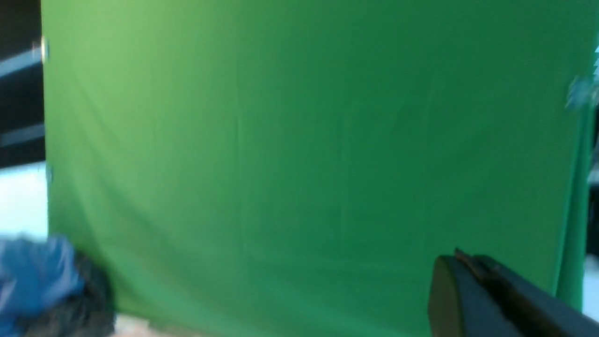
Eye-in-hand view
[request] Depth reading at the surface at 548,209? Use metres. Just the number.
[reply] 0.602
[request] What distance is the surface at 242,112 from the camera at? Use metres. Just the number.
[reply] 0.728
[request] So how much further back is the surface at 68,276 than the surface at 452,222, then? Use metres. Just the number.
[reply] 0.198
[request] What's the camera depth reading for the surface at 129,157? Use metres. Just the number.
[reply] 0.832
